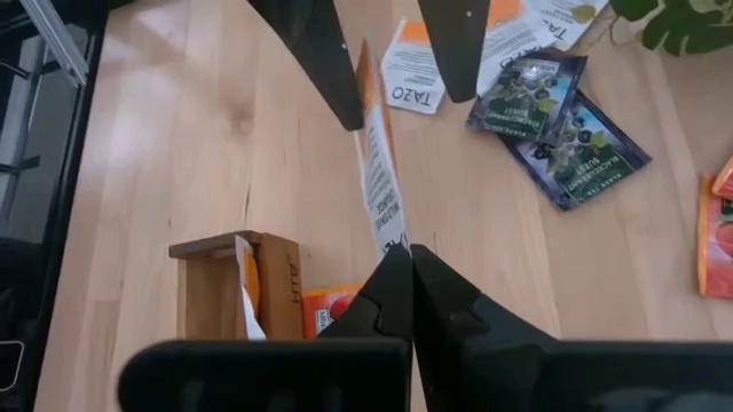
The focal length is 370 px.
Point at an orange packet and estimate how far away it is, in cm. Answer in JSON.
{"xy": [716, 206], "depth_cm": 22.3}
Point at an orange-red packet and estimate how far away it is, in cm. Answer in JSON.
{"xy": [724, 181], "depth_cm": 22.1}
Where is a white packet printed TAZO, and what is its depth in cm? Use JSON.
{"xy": [561, 21], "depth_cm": 27.9}
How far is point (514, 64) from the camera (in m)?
0.28
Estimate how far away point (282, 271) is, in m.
0.27
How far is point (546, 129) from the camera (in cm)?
25.9
